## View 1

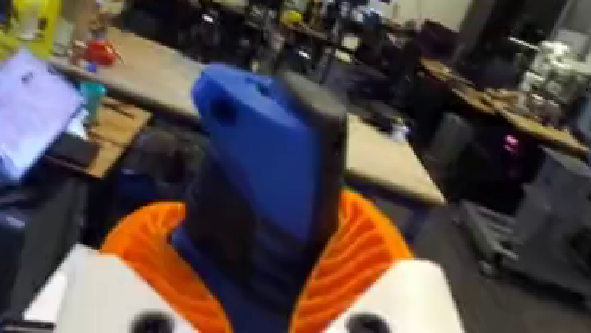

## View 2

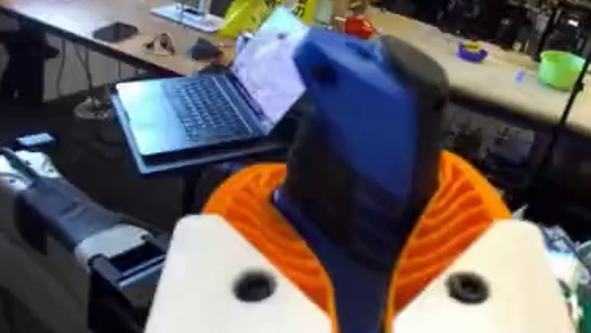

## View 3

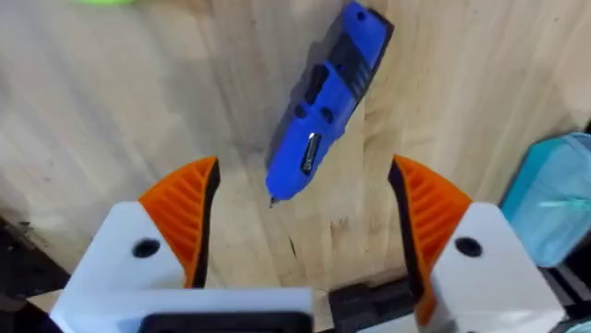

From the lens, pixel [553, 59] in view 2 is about 2.34 m away.
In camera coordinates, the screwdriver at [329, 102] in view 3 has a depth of 0.29 m.
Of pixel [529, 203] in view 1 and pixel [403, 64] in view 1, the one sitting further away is pixel [403, 64] in view 1.
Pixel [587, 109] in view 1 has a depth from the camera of 4.56 m.
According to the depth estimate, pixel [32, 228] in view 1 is 1.53 m from the camera.
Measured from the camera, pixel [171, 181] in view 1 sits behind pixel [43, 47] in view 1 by 0.98 m.
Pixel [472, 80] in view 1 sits 6.10 m from the camera.
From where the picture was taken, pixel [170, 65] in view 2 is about 1.65 m away.
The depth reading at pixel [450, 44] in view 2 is 2.61 m.
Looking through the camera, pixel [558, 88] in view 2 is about 2.30 m away.
